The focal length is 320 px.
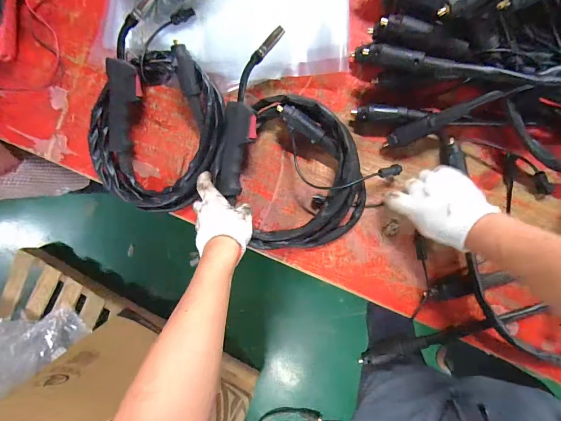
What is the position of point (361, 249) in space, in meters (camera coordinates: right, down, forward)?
(0.145, 0.070, 0.565)

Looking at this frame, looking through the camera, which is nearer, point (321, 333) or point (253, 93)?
point (253, 93)

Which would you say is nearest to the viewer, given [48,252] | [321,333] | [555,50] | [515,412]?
[555,50]

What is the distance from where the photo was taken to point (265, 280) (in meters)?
1.383

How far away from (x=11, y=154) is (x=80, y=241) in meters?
0.951

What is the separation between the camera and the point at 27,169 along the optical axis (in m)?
0.757

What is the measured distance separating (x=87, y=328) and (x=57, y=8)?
49.53 inches

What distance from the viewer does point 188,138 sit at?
61.2 cm

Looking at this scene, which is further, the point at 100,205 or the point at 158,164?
the point at 100,205

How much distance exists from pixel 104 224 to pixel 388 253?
56.16 inches

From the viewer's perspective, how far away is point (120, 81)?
573 mm

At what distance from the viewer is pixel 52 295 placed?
1.447 m

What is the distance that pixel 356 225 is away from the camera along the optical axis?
56.0 centimetres

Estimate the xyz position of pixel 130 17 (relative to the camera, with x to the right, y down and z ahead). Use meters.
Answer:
(-0.246, -0.319, 0.549)

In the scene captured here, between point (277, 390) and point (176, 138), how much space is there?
47.57 inches

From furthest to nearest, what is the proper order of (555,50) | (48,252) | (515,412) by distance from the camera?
(48,252)
(515,412)
(555,50)

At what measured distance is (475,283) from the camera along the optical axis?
0.498 meters

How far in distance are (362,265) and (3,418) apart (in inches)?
34.60

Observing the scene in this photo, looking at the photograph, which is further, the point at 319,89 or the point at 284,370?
the point at 284,370

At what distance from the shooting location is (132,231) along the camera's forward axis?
1.558 metres

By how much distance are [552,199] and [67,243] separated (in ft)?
5.824

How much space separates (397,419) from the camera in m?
0.517

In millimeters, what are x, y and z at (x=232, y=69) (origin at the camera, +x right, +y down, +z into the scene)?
(-86, -260, 602)
